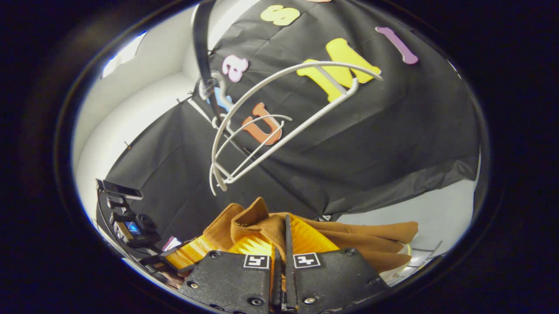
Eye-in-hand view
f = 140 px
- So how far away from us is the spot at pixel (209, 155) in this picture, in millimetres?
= 1100
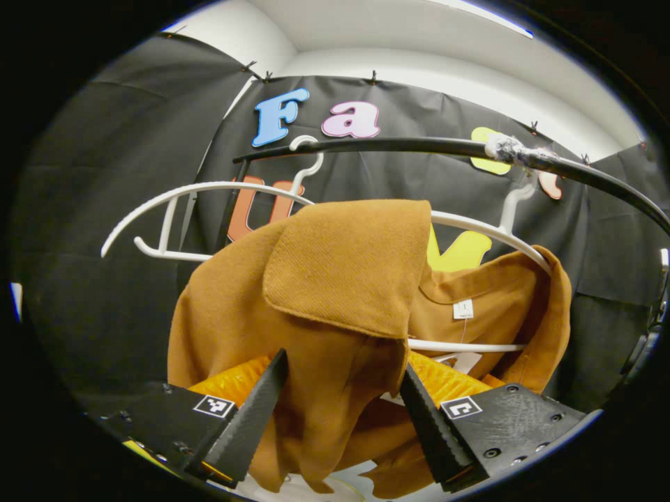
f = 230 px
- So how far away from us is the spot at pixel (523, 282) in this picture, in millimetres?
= 124
